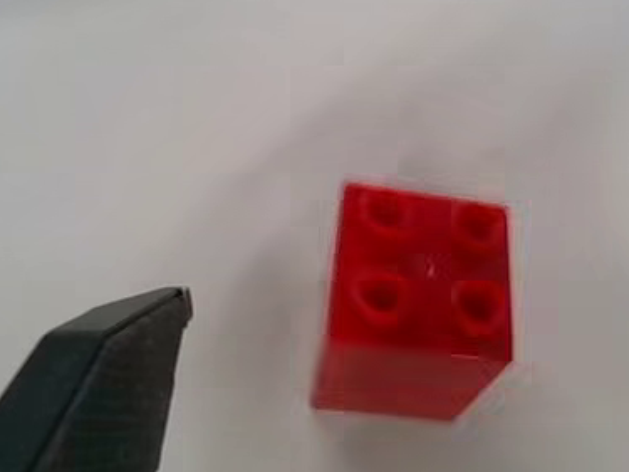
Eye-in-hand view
depth from camera for the spot at (299, 464)
(1) 7.7 centimetres
(2) 36.7 centimetres
(3) 21.8 centimetres
(4) 13.0 centimetres
4
For this photo, is the spot at (88, 370) or the spot at (181, 298) closer to the camera?
(1) the spot at (88, 370)
(2) the spot at (181, 298)
1
Please tell me the depth of the spot at (448, 367) as seen from the camera.
(1) 2.4 centimetres
(2) 5.2 centimetres
(3) 1.1 centimetres
(4) 11.2 centimetres
4
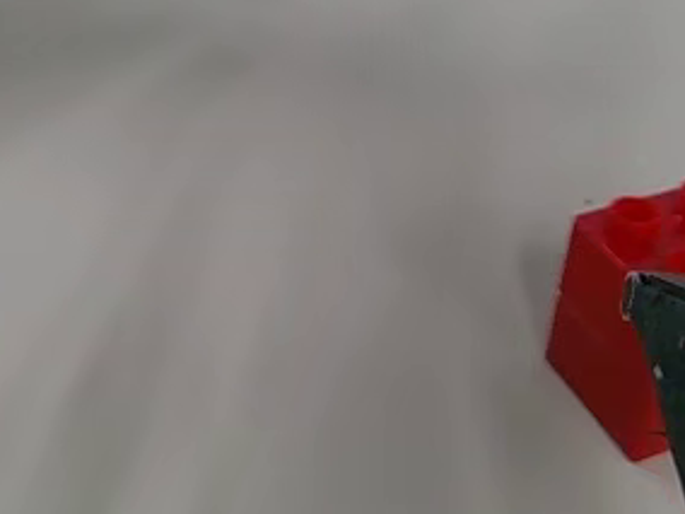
depth from camera for the spot at (232, 510)
(1) 17.5 centimetres
(2) 29.2 centimetres
(3) 81.0 centimetres
(4) 48.6 centimetres
1
For this photo, is the spot at (669, 220) or the spot at (201, 310) closer to the camera?
(1) the spot at (201, 310)
(2) the spot at (669, 220)
2
Please tell me the depth of the spot at (112, 358) as seen from the camera.
(1) 12.3 centimetres
(2) 57.4 centimetres
(3) 20.5 centimetres
(4) 34.3 centimetres
3
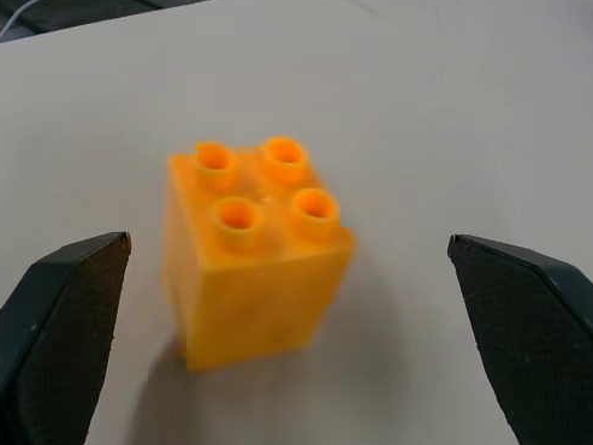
depth from camera for the spot at (206, 262)
(1) 16.4 centimetres
(2) 8.5 centimetres
2
For this photo, is the spot at (338, 414) or the spot at (538, 339) closer to the camera?
(1) the spot at (338, 414)
(2) the spot at (538, 339)
2
Please tell me the depth of the spot at (226, 195) as seen from the camera.
(1) 9.6 centimetres
(2) 5.0 centimetres
1
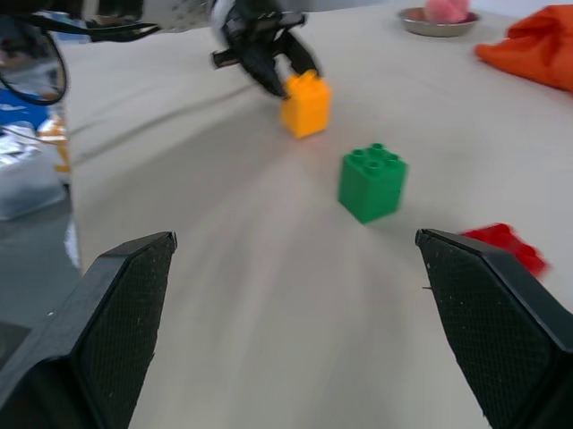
depth from camera for the spot at (232, 356)
(1) 3.8 centimetres
(2) 10.3 centimetres
(3) 6.3 centimetres
(4) 16.9 centimetres
4
For this photo, is the spot at (500, 81) or the spot at (467, 348) closer to the camera?
(1) the spot at (500, 81)
(2) the spot at (467, 348)
2
Please tell me the depth of the spot at (522, 82) as seen from the camera.
(1) 40.5 centimetres
(2) 180.5 centimetres
(3) 380.8 centimetres
(4) 85.5 centimetres
1
